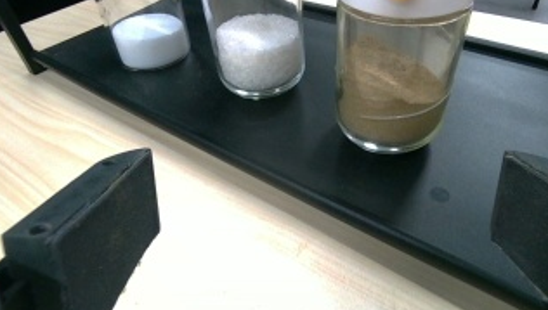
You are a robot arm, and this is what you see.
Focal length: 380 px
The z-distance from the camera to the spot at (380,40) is 15 cm.
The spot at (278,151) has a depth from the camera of 22 cm.
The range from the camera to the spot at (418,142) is 19 cm.
